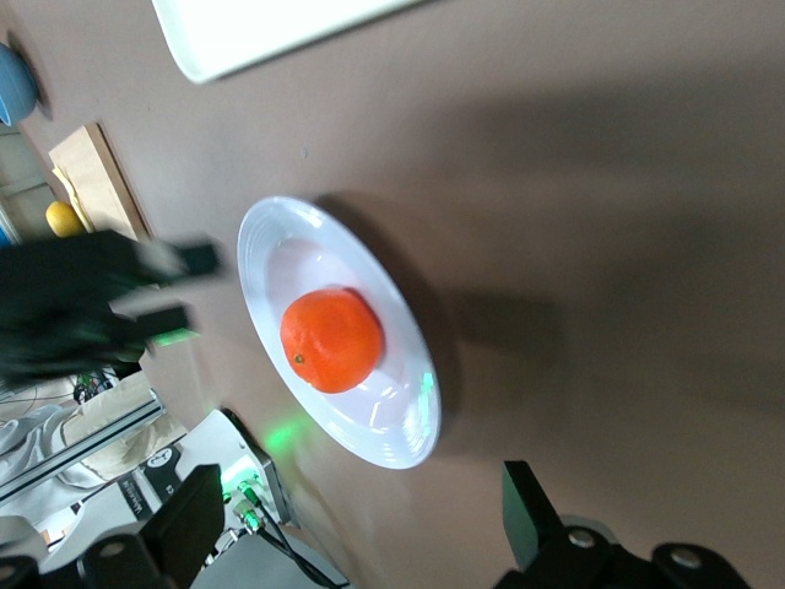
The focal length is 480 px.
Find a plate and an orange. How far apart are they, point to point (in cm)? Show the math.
Plate: at (296, 252), depth ~ 35.2 cm
Orange: at (331, 330), depth ~ 31.7 cm
Offset across the image ~ 6.4 cm
Depth offset = 35.2 - 31.7 = 3.5 cm
Total distance = sqrt(offset across the image**2 + depth offset**2) = sqrt(6.4**2 + 3.5**2) = 7.3 cm
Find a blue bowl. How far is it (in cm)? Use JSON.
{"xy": [20, 109], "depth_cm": 76.8}
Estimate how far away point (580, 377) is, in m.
0.24
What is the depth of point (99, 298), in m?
0.24
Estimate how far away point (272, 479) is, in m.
0.74
